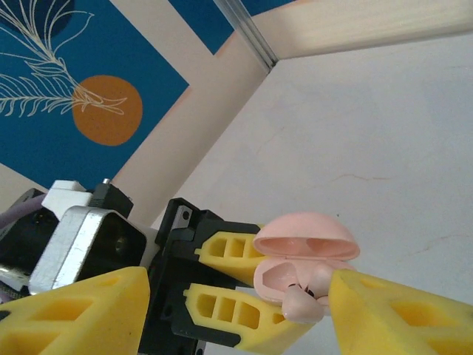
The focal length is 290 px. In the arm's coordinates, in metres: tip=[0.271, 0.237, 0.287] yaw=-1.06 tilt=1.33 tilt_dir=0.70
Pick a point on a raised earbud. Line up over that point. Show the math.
Raised earbud: pixel (303, 303)
Going straight down, the gripper lands at: (296, 317)
Gap right in the image ~ 0.003 m
Gap up in the image ~ 0.006 m
Image right, in the arm's axes = (cos(yaw), sin(yaw)) = (cos(-1.06), sin(-1.06)) = (0.489, -0.872)
Image up, in the arm's axes = (-sin(yaw), cos(yaw)) = (0.872, 0.489)
Move = gap right * image right + gap up * image up = 0.003 * (0.489, -0.872) + 0.006 * (0.872, 0.489) = (0.007, 0.000) m
Target = tip + move = (0.271, 0.237) + (0.007, 0.000) = (0.278, 0.237) m
Distance to move = sqrt(0.007**2 + 0.000**2) = 0.007 m
Lined up already (within 0.02 m)? 0.007 < 0.02, so yes
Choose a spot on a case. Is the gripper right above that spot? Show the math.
Case: pixel (303, 266)
Going straight down, the gripper lands at: (296, 317)
Gap right in the image ~ 0.005 m
Gap up in the image ~ 0.023 m
Image right, in the arm's axes = (cos(yaw), sin(yaw)) = (cos(-1.06), sin(-1.06)) = (0.489, -0.872)
Image up, in the arm's axes = (-sin(yaw), cos(yaw)) = (0.872, 0.489)
Move = gap right * image right + gap up * image up = 0.005 * (0.489, -0.872) + 0.023 * (0.872, 0.489) = (0.023, 0.007) m
Target = tip + move = (0.271, 0.237) + (0.023, 0.007) = (0.294, 0.244) m
Distance to move = sqrt(0.023**2 + 0.007**2) = 0.024 m
Lined up (within 0.02 m)? 0.024 >= 0.02, so no
